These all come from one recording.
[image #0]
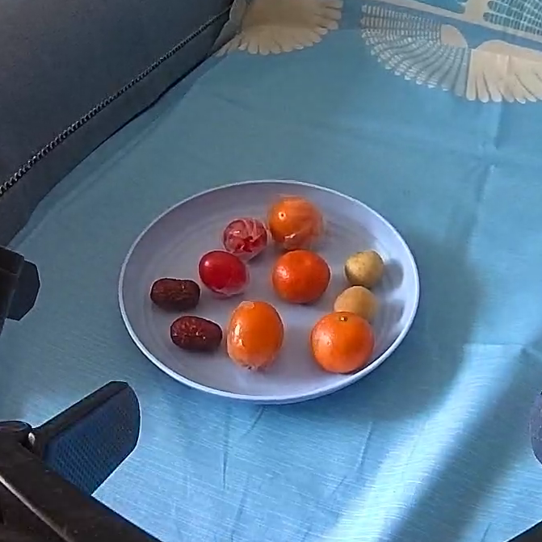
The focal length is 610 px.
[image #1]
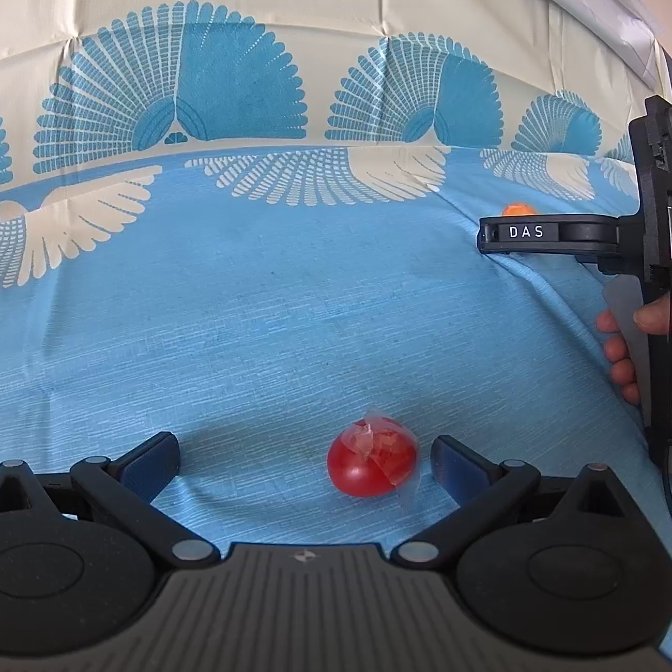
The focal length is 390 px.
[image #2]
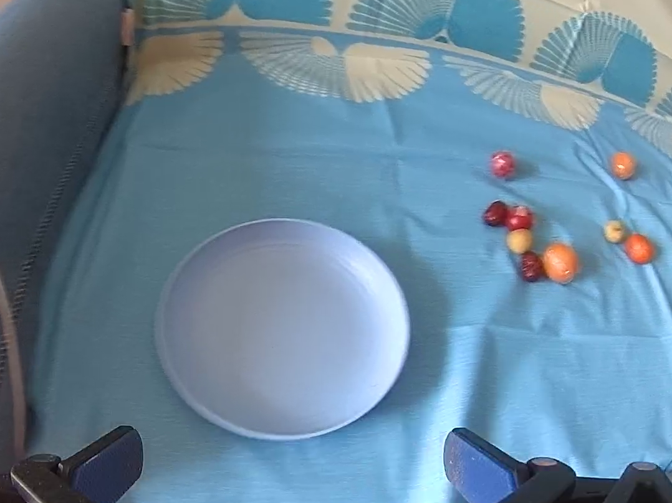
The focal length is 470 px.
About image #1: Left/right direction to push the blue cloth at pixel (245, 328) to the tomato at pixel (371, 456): right.
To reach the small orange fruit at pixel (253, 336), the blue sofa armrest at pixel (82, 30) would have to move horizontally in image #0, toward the right.
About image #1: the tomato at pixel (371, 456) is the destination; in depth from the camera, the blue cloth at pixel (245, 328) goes closer
